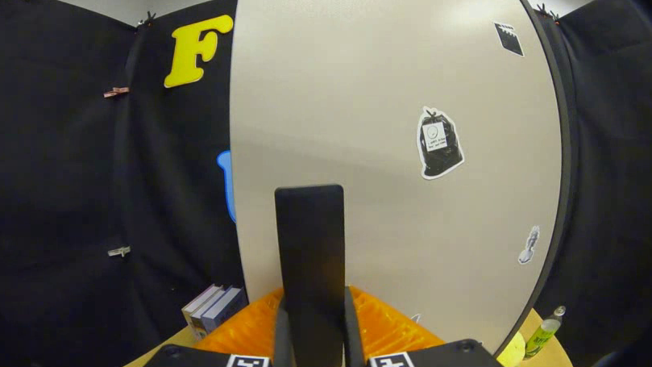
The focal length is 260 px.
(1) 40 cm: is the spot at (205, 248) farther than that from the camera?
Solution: yes
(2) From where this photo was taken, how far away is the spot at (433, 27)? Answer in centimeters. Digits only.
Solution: 13.9
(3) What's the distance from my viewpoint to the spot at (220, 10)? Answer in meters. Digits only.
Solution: 0.668
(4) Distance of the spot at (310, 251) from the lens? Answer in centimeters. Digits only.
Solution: 11.5
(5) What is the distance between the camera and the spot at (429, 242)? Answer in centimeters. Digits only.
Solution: 15.8
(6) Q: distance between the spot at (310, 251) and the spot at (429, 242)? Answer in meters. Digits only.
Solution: 0.086
